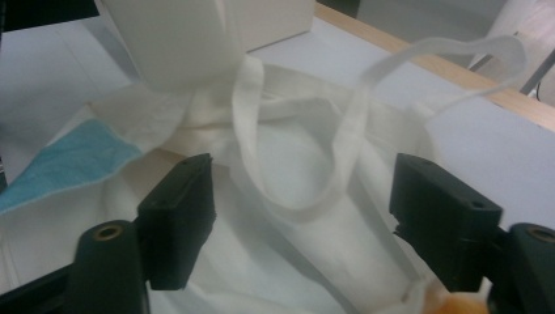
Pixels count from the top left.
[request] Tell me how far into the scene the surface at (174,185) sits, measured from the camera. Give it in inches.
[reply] around 3.1 inches
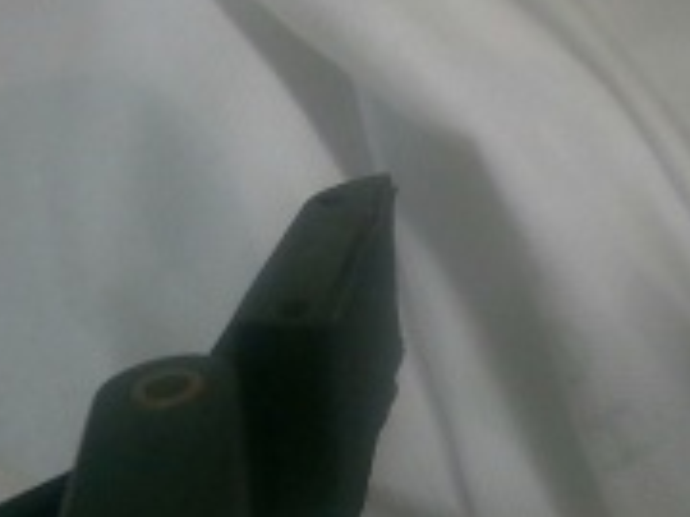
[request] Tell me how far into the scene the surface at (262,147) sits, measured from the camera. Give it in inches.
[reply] around 5.2 inches
